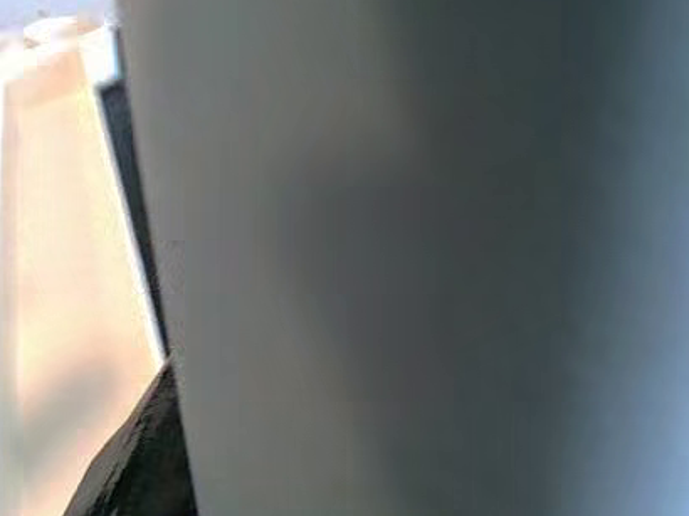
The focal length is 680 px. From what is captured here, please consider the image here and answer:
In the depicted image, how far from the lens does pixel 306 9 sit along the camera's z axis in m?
0.045

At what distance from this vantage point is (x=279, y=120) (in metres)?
0.048

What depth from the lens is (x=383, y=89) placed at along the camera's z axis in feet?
0.147

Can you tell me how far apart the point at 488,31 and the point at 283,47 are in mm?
14

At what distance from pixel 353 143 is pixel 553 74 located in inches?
0.54

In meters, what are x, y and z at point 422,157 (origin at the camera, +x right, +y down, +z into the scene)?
(0.005, -0.007, 0.046)

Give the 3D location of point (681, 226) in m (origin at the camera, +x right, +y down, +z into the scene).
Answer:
(0.023, -0.002, 0.047)

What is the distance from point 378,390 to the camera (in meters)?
0.053

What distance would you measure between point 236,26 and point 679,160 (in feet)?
0.104

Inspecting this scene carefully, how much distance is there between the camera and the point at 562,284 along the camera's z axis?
0.048m

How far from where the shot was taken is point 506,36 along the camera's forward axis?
0.042m

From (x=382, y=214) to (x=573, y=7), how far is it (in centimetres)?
1.8

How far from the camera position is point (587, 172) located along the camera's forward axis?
0.045 metres

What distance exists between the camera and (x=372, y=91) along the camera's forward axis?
0.045 metres

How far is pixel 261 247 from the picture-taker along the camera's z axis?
0.052m

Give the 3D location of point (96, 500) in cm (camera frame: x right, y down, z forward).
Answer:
(-2.3, 2.2, 6.2)
